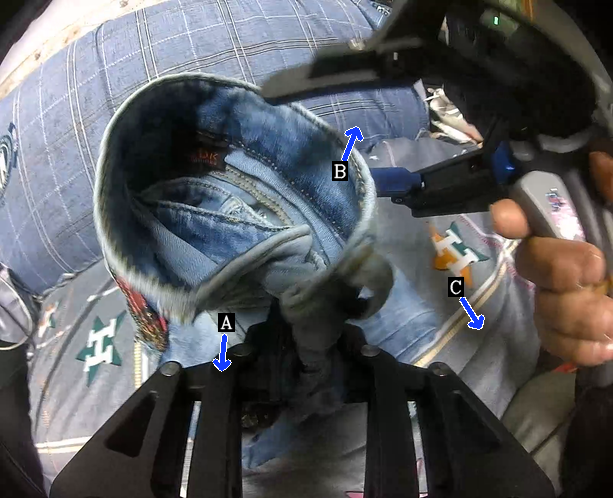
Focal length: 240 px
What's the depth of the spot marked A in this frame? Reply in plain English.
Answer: The spot marked A sits 6.8 cm from the camera.
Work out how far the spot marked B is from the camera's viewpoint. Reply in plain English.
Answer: The camera's distance to the spot marked B comes out to 44.4 cm.
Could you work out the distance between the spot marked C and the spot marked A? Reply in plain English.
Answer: The distance separating the spot marked C and the spot marked A is roughly 25.5 cm.
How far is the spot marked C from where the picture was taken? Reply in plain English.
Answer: The spot marked C has a depth from the camera of 19.4 cm.
